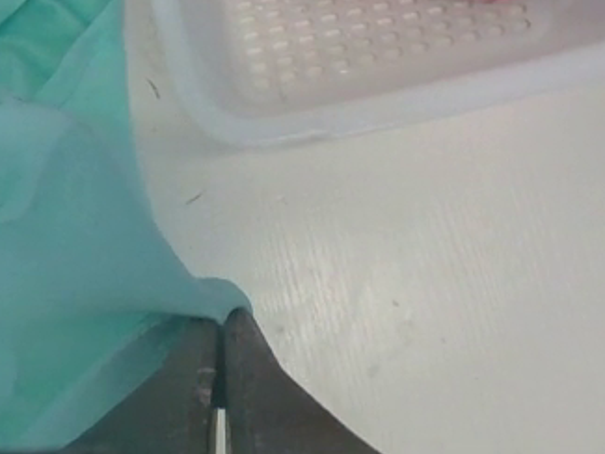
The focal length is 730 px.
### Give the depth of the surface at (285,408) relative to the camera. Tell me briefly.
Around 0.09 m.

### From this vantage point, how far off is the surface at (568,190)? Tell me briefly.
Roughly 0.45 m from the viewpoint.

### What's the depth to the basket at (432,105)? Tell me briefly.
0.34 m.

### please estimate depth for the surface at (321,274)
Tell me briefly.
It's 0.43 m away.

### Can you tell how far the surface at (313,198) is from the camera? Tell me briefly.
The depth is 0.43 m.

